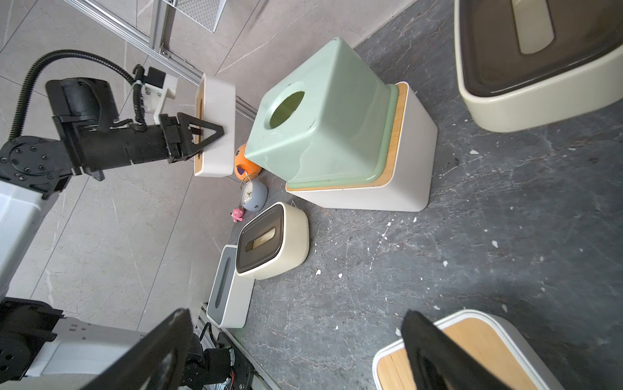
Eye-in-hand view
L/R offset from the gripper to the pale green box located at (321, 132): Right: 1.8 cm.
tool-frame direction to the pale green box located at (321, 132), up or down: Up.
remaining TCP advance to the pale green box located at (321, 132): 15.2 cm.
